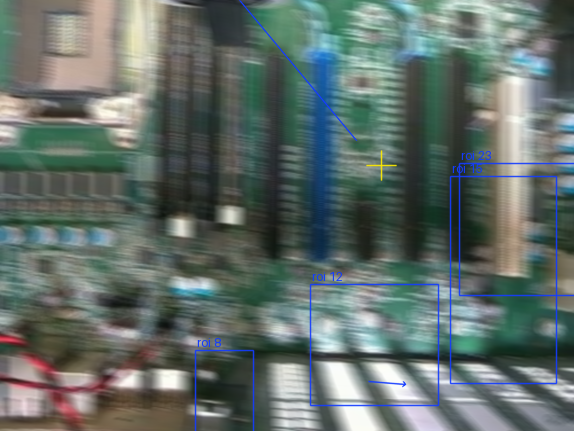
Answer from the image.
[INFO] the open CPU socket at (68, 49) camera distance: 19.8 cm
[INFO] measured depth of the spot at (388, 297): 20.9 cm
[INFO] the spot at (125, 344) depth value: 20.3 cm
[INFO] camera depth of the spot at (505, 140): 19.5 cm
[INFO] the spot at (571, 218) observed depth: 21.1 cm
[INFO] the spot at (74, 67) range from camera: 19.8 cm
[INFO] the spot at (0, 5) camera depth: 19.7 cm
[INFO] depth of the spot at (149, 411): 18.5 cm
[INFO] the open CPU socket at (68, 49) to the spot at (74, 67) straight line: 0.9 cm
